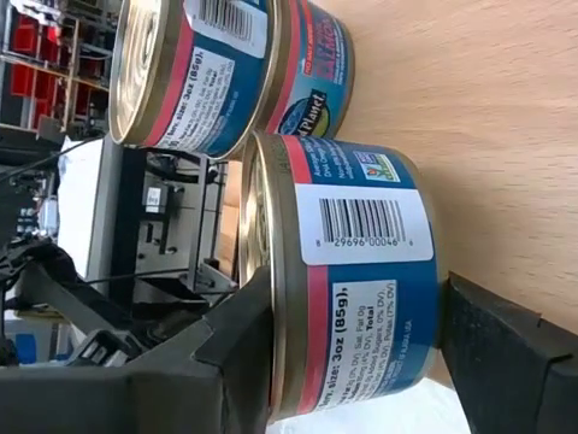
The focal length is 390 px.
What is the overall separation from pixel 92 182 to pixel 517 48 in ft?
2.87

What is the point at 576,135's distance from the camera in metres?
0.09

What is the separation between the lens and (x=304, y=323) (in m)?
0.08

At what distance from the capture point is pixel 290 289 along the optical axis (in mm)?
81

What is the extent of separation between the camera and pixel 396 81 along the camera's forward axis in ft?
0.48

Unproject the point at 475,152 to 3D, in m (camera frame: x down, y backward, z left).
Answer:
(-0.020, -0.115, -0.057)

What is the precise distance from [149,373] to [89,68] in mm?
5632

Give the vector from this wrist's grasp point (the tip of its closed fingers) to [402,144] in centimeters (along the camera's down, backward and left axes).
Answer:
(-4.6, -3.3, -2.3)

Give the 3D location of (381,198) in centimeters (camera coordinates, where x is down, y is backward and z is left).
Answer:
(-0.5, -9.2, -2.2)

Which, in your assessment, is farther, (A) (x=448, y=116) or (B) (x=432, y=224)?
(A) (x=448, y=116)

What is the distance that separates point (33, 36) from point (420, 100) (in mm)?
5397

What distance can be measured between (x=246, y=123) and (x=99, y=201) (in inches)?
28.34

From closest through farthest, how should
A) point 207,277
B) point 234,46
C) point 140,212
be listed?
point 234,46 → point 207,277 → point 140,212

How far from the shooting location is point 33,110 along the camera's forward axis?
444.0 cm

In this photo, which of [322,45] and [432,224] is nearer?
[432,224]

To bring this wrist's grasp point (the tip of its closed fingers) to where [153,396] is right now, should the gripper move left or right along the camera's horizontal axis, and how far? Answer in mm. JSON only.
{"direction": "left", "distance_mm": 35}

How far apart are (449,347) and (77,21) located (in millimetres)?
5544

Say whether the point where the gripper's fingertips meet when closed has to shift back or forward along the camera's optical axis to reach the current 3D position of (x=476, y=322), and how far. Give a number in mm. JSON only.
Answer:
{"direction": "back", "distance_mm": 28}

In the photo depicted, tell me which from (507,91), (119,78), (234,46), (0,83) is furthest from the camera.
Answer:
(0,83)

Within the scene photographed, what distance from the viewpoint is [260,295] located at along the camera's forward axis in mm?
87

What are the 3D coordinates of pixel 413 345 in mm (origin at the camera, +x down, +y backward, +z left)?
(31, -92, -30)

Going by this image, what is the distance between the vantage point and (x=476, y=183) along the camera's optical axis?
114 mm

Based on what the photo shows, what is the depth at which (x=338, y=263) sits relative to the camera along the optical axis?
0.275 ft

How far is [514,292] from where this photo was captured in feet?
0.33

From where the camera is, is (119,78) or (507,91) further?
(119,78)

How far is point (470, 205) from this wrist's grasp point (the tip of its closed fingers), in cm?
4.3

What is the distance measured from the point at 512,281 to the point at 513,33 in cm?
7.2
